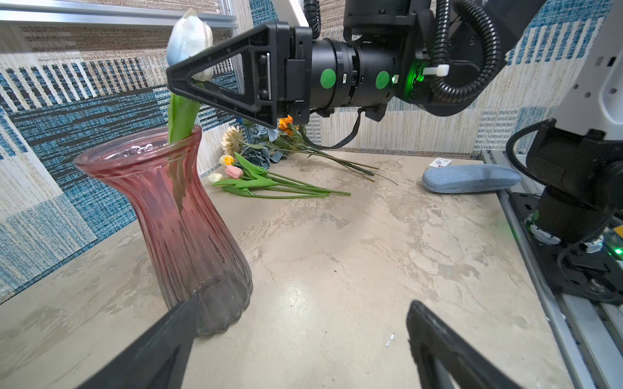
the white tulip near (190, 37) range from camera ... 14.7 centimetres
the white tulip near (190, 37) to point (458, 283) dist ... 36.6 centimetres
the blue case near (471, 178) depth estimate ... 40.9 centimetres
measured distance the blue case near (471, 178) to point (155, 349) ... 50.7 centimetres
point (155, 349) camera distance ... 6.7 centimetres
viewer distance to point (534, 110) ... 48.3 centimetres
